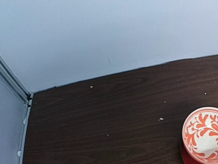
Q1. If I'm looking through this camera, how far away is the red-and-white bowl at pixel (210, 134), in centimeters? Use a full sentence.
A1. From where the picture was taken, the red-and-white bowl at pixel (210, 134) is about 28.1 centimeters away.

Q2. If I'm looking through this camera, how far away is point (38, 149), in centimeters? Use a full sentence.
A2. From where the picture was taken, point (38, 149) is about 37.6 centimeters away.

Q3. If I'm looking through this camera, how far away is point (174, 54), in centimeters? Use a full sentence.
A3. From where the picture was taken, point (174, 54) is about 46.4 centimeters away.

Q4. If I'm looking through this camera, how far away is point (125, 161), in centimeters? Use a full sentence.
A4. From where the picture was taken, point (125, 161) is about 31.3 centimeters away.

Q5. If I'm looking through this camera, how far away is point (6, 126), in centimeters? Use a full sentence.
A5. From where the picture was taken, point (6, 126) is about 41.4 centimeters away.

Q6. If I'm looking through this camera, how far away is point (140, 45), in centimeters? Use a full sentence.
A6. From where the picture was taken, point (140, 45) is about 43.8 centimeters away.

